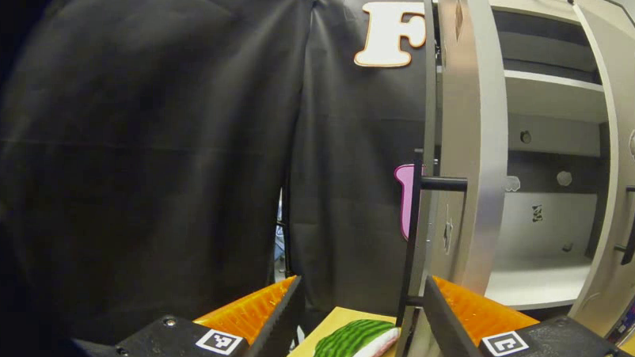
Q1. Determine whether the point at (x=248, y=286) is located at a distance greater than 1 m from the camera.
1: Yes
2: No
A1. 2: No

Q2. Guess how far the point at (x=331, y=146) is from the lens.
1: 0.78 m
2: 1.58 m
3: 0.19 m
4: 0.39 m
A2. 1: 0.78 m

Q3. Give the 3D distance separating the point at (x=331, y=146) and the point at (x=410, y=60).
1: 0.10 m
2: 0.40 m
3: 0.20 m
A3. 2: 0.40 m

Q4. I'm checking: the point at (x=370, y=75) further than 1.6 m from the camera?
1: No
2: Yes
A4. 1: No

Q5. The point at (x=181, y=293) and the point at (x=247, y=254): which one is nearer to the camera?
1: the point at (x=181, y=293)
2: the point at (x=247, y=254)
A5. 1: the point at (x=181, y=293)

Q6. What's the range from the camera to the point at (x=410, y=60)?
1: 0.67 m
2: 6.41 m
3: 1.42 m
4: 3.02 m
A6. 1: 0.67 m

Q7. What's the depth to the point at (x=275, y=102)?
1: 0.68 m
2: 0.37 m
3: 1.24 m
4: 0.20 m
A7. 1: 0.68 m

